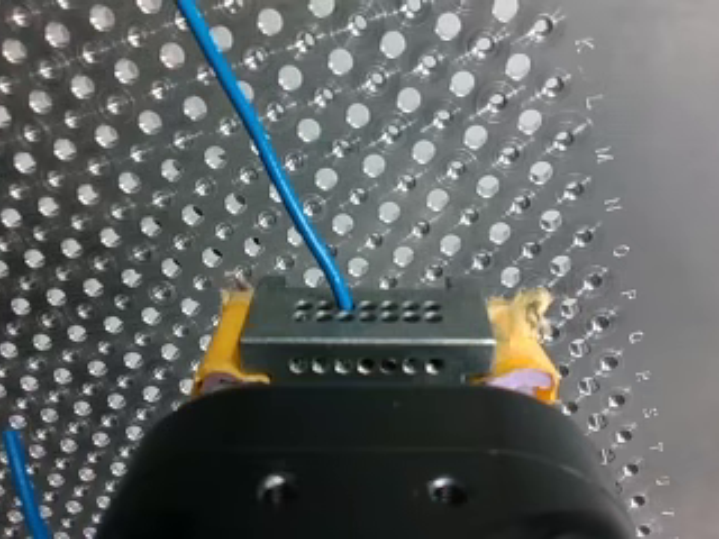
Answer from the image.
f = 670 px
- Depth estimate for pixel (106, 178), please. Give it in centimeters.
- 28.6 centimeters.
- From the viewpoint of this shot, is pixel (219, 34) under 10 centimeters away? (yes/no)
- No.
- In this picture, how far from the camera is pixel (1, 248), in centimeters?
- 30.6 centimeters.
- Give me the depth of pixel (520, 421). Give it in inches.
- 3.3 inches.
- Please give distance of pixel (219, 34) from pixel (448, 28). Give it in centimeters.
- 8.7 centimeters.
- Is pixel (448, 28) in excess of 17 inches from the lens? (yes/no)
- No.
